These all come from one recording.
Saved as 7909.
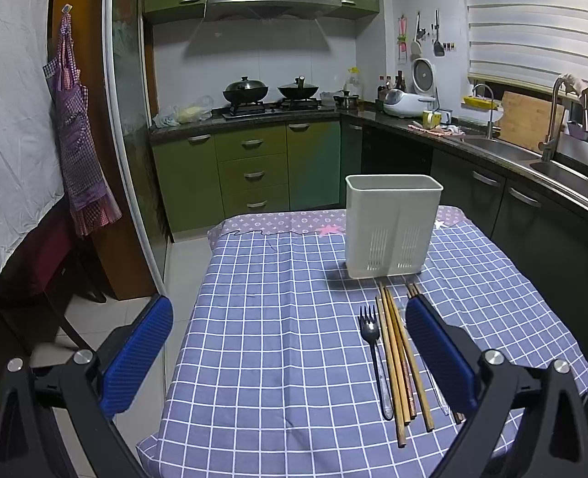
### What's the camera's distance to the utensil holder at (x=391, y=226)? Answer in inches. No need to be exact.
approx. 16 in

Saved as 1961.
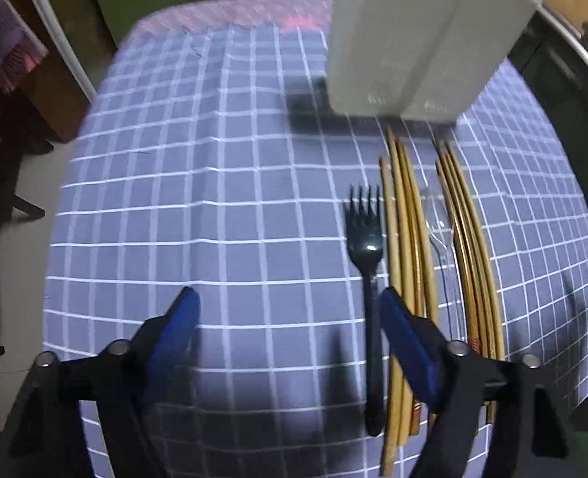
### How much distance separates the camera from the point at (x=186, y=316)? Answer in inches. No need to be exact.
approx. 4 in

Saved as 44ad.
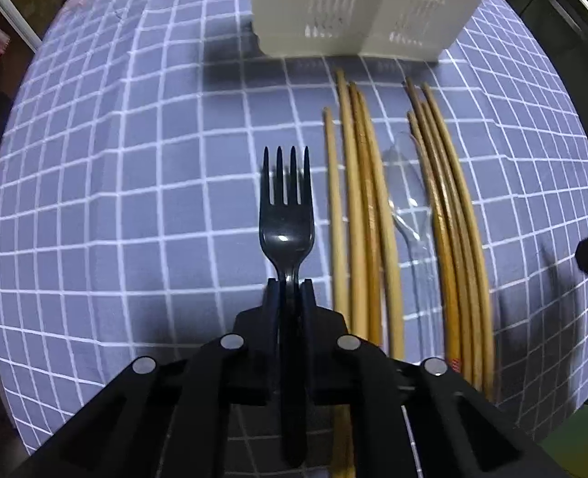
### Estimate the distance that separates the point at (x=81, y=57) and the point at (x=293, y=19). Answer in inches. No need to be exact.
approx. 7 in

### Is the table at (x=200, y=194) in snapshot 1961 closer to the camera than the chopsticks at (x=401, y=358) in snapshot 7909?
yes

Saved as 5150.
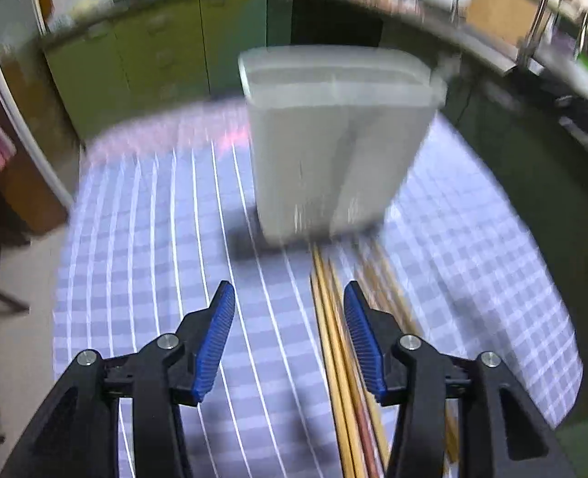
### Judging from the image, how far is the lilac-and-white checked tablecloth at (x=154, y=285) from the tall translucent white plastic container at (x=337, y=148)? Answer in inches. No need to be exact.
approx. 8 in

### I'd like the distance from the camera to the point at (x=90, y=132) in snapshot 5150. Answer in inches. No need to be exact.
approx. 50 in

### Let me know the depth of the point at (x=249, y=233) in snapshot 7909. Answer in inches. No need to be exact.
approx. 23 in

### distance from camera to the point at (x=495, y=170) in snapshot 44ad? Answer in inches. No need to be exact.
approx. 6 in

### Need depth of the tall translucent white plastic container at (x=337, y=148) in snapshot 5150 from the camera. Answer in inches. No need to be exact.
approx. 7 in

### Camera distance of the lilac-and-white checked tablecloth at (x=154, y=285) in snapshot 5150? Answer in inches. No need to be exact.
approx. 10 in

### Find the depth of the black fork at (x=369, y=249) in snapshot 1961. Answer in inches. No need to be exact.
approx. 7 in

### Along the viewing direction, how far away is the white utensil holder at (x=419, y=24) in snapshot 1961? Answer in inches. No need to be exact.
approx. 5 in

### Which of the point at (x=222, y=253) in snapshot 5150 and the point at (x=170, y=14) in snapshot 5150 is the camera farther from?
the point at (x=170, y=14) in snapshot 5150

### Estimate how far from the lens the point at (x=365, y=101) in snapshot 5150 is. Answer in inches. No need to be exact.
approx. 6 in

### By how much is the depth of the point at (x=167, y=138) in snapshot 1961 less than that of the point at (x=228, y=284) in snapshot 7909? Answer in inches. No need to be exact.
10 in

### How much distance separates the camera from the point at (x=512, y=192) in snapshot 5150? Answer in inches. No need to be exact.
approx. 25 in

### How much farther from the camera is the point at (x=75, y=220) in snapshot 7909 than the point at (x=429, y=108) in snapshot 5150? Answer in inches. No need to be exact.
33 in

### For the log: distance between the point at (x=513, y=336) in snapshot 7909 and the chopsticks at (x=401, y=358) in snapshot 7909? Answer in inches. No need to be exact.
approx. 8 in

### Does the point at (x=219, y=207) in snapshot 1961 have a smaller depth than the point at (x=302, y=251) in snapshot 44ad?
no

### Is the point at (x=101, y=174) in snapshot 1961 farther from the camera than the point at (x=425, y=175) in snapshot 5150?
no

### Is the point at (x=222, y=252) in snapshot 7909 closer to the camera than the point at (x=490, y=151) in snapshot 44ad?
no

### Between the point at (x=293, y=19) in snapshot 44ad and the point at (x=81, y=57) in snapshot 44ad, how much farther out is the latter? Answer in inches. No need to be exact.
approx. 1 in

